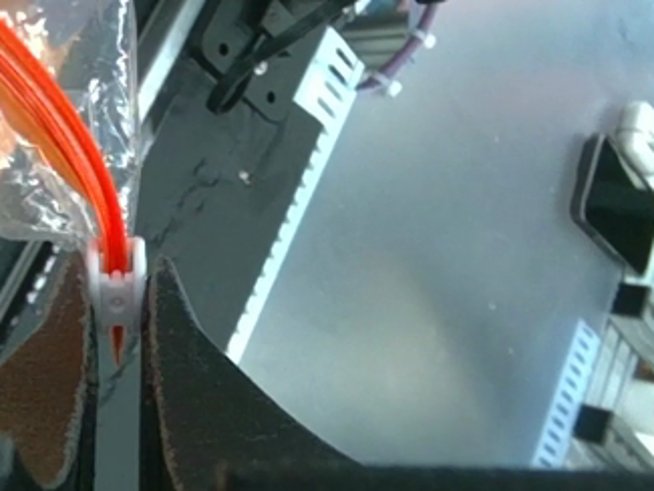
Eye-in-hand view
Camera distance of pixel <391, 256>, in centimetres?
54.0
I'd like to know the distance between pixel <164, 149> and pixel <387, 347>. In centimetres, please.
21.2
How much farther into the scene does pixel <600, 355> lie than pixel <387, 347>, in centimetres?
23.1
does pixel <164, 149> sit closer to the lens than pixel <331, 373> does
yes
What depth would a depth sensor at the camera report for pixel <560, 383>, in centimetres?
72.9
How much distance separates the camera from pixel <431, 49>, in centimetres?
53.5
